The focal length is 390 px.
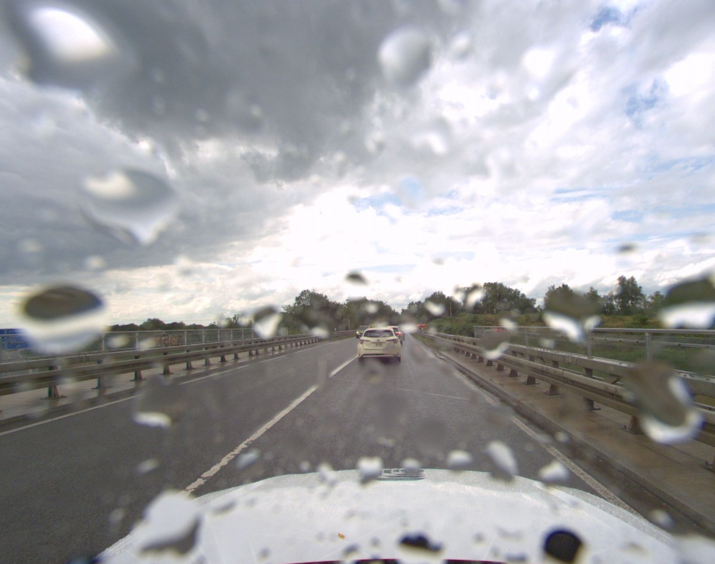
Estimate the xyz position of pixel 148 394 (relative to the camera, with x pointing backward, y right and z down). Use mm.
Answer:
(-8966, -4612, 2519)

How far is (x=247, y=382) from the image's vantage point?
416 inches

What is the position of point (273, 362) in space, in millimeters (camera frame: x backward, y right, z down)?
(-16597, -3451, 3375)

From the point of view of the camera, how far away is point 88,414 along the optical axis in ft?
23.3

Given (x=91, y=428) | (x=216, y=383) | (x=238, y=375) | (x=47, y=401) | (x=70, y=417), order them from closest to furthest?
(x=91, y=428) → (x=70, y=417) → (x=47, y=401) → (x=216, y=383) → (x=238, y=375)

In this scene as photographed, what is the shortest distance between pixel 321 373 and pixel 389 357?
372 centimetres

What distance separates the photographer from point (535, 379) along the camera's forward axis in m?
8.72

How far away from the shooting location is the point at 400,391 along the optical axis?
8.69 m

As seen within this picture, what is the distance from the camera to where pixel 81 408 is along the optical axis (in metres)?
7.63

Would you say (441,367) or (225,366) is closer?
(441,367)

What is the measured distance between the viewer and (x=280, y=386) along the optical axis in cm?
984

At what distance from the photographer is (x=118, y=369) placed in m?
10.0

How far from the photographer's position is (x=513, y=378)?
9392mm

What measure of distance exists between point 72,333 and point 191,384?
18.1 feet

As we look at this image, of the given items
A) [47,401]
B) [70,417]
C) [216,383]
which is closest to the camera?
[70,417]

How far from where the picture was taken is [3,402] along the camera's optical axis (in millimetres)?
8100

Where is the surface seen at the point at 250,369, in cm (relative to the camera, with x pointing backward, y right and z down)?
(-1371, -364, 305)

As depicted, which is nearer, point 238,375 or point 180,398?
point 180,398

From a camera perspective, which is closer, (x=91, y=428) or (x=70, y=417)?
(x=91, y=428)

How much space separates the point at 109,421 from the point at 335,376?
604 cm

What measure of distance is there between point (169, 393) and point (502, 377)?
799cm

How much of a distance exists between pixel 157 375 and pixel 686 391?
12.8 m

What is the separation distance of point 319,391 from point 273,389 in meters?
1.27
